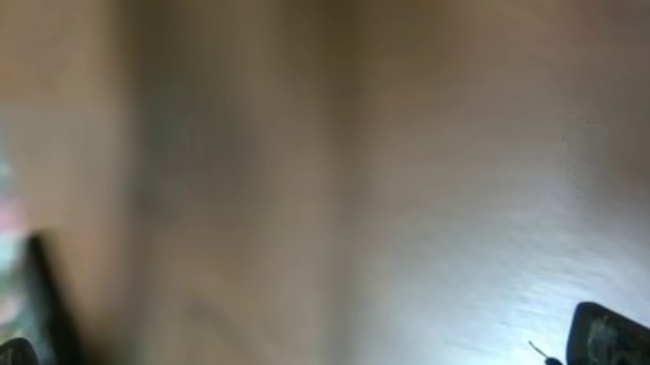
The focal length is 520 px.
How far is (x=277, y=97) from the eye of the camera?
21.9 centimetres

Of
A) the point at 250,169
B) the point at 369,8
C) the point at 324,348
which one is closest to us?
the point at 369,8

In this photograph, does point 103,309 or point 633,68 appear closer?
point 633,68

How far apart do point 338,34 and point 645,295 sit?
0.125 meters

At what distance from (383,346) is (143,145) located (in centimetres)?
20.4

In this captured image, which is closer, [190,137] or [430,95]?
[430,95]

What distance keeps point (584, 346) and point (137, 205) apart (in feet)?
0.943

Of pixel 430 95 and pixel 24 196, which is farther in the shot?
pixel 24 196

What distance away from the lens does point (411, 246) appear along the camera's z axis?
0.569 feet

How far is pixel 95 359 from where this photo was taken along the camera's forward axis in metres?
0.401

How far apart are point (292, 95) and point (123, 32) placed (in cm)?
18.0

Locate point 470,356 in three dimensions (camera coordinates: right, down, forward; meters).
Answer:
(0.043, 0.052, 0.159)

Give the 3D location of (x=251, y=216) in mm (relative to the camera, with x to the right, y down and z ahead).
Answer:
(-34, 15, 237)

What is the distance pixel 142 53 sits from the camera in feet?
1.027

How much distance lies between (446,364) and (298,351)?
0.238ft

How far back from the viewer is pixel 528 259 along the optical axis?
0.477 ft

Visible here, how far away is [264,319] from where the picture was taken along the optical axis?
9.19 inches

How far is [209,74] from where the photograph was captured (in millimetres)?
257

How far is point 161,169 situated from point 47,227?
0.256 meters

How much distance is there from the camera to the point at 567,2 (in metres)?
0.135

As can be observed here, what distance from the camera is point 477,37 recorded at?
153 millimetres

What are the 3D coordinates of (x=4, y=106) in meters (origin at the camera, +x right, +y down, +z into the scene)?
(-0.388, -0.091, 0.598)

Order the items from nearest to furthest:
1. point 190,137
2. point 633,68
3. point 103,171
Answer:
point 633,68 → point 190,137 → point 103,171
